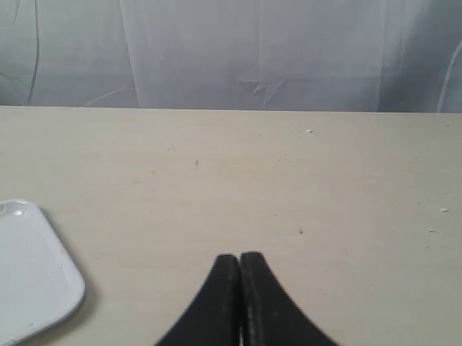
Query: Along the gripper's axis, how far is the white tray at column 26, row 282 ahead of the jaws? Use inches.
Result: about 7.9 in
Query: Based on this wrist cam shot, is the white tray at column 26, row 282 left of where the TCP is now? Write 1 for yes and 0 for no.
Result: 1
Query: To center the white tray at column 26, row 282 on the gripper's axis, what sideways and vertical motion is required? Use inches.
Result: left by 7.0 in and down by 5.4 in
